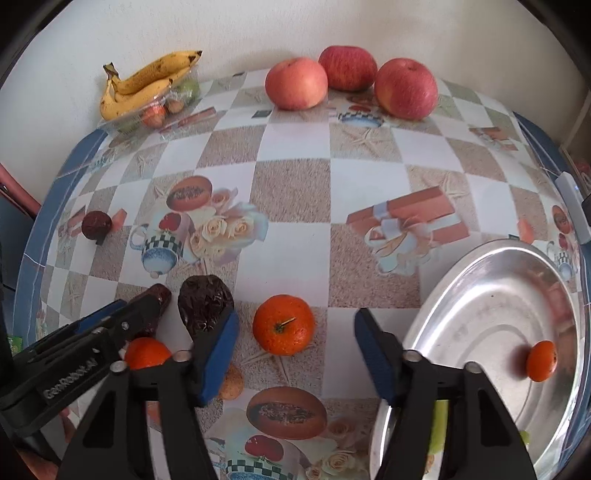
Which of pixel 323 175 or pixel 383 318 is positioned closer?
pixel 383 318

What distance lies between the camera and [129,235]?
7.46 inches

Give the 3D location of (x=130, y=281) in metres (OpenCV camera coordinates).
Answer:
(-0.154, 0.026, 0.171)

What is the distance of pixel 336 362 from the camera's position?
131 mm

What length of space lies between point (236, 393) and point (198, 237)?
0.12 m

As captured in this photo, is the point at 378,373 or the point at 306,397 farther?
the point at 306,397

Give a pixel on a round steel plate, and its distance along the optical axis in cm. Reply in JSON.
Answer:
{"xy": [480, 295], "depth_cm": 12.8}

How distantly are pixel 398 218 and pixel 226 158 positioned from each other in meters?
0.17

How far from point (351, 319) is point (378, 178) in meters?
0.11

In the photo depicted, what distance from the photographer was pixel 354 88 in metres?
0.23

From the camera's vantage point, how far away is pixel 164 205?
0.20 m

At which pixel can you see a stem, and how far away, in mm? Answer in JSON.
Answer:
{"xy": [283, 324], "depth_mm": 117}

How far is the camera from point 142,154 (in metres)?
0.24

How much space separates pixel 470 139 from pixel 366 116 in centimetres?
13.4

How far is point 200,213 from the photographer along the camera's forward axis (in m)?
0.18

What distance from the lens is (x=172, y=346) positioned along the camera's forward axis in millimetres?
145

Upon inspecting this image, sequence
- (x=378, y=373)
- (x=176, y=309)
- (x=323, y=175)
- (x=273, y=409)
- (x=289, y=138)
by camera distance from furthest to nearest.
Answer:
(x=289, y=138) > (x=323, y=175) > (x=176, y=309) > (x=273, y=409) > (x=378, y=373)

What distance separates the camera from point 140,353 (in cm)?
11.4

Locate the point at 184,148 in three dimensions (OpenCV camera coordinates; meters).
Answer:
(-0.129, -0.123, 0.222)
